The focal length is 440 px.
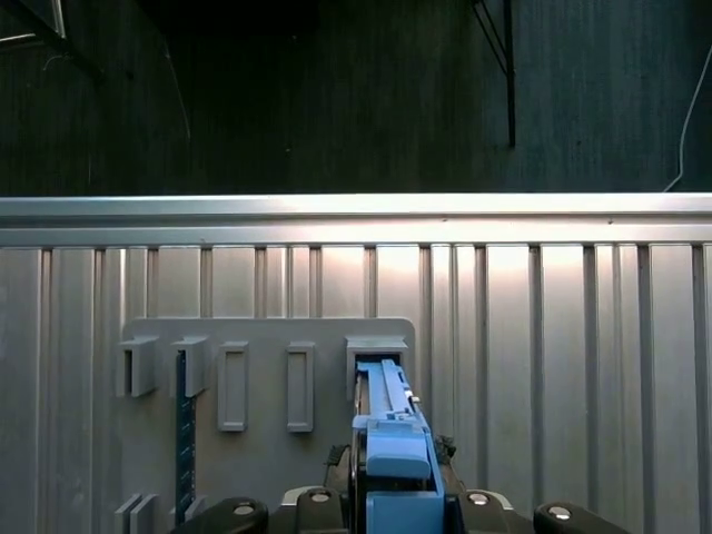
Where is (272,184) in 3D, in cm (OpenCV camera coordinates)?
(-22.2, -23.2, 115.8)

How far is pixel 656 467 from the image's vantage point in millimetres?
313

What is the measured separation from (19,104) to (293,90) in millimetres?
741

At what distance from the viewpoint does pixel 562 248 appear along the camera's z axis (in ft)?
1.046

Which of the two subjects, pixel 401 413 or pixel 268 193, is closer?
pixel 401 413

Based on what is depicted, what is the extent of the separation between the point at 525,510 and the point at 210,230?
11.95 inches

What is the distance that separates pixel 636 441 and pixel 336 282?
245 mm

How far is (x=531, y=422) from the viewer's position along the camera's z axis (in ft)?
1.033

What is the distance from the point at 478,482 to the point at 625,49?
1.304 metres

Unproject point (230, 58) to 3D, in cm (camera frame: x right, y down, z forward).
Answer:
(-33.7, -57.4, 117.3)

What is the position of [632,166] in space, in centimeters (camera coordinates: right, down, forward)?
(73.3, -28.1, 115.6)

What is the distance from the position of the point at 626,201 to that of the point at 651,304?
0.251 ft

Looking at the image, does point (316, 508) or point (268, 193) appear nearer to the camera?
point (316, 508)

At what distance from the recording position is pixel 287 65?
3.836ft

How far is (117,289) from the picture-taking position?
319mm

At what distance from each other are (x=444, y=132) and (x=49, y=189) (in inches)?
41.91

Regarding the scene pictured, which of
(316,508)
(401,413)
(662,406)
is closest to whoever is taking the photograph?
(316,508)

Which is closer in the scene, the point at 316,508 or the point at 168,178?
the point at 316,508

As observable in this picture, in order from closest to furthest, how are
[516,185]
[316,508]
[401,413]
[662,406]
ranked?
[316,508] → [401,413] → [662,406] → [516,185]

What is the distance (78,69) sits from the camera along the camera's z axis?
1175 millimetres

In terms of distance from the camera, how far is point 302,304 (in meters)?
0.318

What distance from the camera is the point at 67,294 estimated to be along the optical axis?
0.320 m

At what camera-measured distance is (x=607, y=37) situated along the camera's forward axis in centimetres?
117.2
